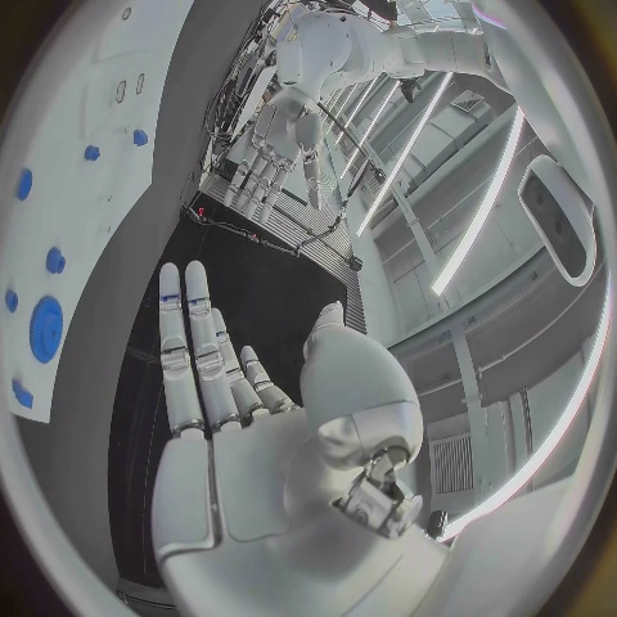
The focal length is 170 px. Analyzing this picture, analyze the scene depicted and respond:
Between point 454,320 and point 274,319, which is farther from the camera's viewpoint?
point 454,320

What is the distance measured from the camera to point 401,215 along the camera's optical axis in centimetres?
284.8

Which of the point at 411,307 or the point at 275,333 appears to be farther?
the point at 411,307

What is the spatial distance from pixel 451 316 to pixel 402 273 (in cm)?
150.9

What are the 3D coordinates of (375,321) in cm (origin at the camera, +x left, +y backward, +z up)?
(-91.4, -204.3, -14.3)

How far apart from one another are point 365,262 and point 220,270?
2.160m

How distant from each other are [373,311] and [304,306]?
124.0 centimetres

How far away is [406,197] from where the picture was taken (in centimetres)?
268.5

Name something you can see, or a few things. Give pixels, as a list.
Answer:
- board (77, 143)

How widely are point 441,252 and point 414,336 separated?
152.4 cm

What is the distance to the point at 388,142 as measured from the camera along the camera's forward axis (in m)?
3.324

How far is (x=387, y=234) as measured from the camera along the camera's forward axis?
310.8cm

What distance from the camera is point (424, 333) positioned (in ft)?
5.376

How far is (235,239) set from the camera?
99.4 cm

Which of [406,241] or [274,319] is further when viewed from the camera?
[406,241]

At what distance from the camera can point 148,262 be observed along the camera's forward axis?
0.383m

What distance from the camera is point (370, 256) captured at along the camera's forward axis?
8.976ft

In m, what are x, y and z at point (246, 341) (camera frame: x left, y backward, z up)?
(0.304, -0.903, -0.146)
